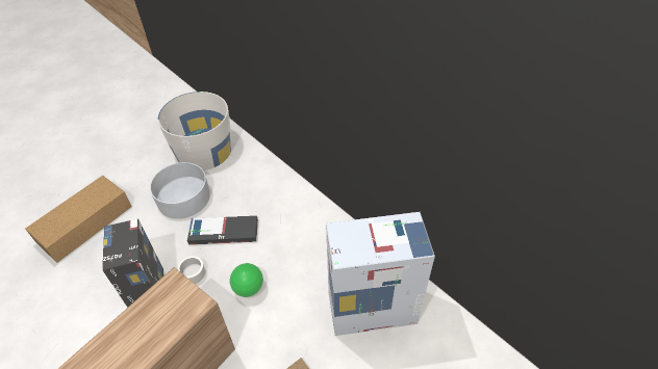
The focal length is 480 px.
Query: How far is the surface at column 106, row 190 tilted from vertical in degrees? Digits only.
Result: 90
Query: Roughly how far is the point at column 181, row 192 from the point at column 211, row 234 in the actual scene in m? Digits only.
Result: 0.096
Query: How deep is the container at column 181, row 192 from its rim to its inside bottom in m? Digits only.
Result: 0.029
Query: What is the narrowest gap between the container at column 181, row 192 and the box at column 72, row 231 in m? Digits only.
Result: 0.034
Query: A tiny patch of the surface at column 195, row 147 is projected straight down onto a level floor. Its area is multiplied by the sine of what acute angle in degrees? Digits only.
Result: 4
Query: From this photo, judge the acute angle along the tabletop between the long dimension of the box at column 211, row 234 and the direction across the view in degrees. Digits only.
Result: 2
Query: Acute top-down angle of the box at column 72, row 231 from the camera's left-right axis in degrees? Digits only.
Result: 52
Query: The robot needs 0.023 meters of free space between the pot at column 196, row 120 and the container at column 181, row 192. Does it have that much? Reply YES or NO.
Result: NO
